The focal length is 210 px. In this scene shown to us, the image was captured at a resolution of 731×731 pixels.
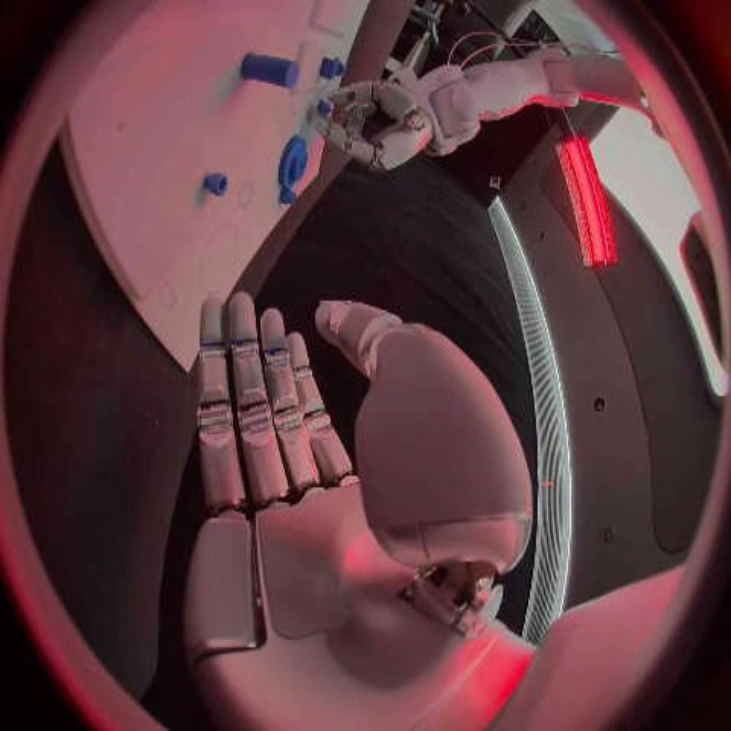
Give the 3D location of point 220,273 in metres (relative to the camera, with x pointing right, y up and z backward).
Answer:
(-0.157, 0.082, -0.189)

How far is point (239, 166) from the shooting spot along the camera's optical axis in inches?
5.34

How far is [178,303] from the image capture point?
0.133 m

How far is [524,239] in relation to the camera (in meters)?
1.811

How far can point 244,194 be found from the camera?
166 mm

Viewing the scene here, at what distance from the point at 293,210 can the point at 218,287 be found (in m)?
0.241

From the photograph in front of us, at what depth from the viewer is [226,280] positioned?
0.685 feet

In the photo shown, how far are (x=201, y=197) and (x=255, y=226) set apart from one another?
12.0 cm

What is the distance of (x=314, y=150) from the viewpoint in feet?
0.915

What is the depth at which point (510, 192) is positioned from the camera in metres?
2.069

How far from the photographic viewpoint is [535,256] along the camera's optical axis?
5.419ft

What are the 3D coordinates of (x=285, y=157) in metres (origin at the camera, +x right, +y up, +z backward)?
(-0.094, 0.210, -0.199)

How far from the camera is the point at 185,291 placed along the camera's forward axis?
5.37 inches

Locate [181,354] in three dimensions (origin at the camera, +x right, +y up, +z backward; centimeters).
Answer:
(-18.0, 0.8, -16.0)

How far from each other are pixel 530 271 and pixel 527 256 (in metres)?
0.186

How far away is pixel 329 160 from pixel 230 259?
39.2 cm

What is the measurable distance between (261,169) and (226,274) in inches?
4.15
